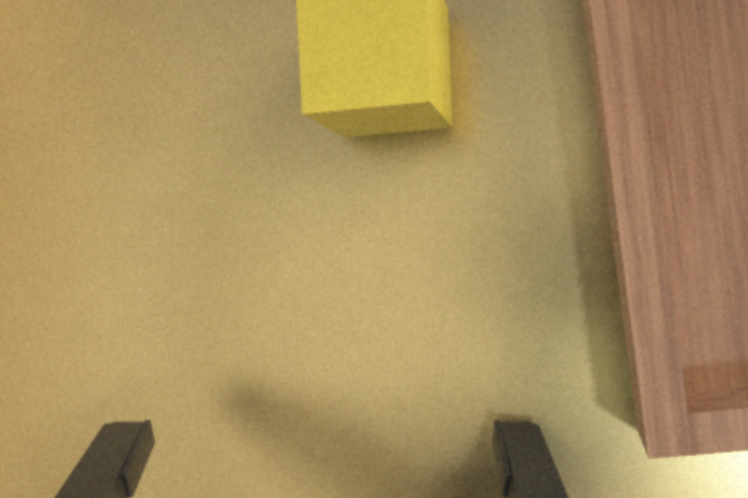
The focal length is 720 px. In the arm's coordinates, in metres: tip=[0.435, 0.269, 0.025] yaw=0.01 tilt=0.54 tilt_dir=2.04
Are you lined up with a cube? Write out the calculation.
Cube: at (374, 50)
Going straight down, the gripper lands at: (342, 418)
Gap right in the image ≈ 0.014 m
Gap up in the image ≈ 0.068 m
Image right, in the arm's axes = (cos(yaw), sin(yaw)) = (cos(0.01), sin(0.01)) = (1.000, 0.010)
Image up, in the arm's axes = (-sin(yaw), cos(yaw)) = (-0.010, 1.000)
Move = gap right × image right + gap up × image up = 0.014 × (1.000, 0.010) + 0.068 × (-0.010, 1.000) = (0.013, 0.068) m
Target = tip + move = (0.435, 0.269) + (0.013, 0.068) = (0.448, 0.337) m
Length of the move = √(0.013² + 0.068²) = 0.069 m
Lined up (within 0.02 m)? 0.069 ≥ 0.02, so no
